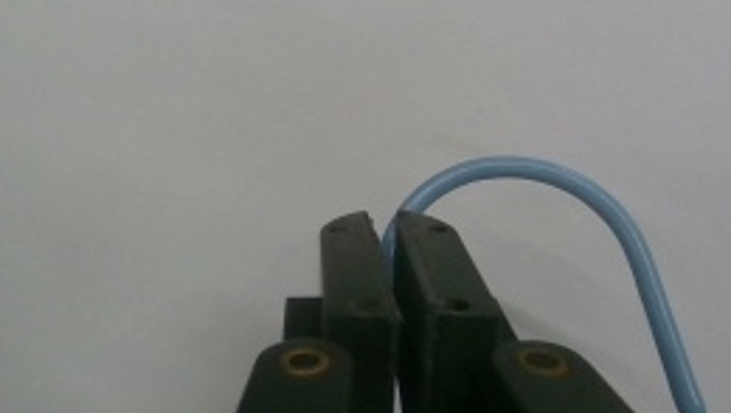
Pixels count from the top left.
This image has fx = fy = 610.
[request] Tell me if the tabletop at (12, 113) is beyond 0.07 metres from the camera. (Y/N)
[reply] Y
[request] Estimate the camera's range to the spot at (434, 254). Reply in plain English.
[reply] Roughly 0.09 metres.
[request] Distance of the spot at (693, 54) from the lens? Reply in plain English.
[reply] 0.19 metres from the camera.
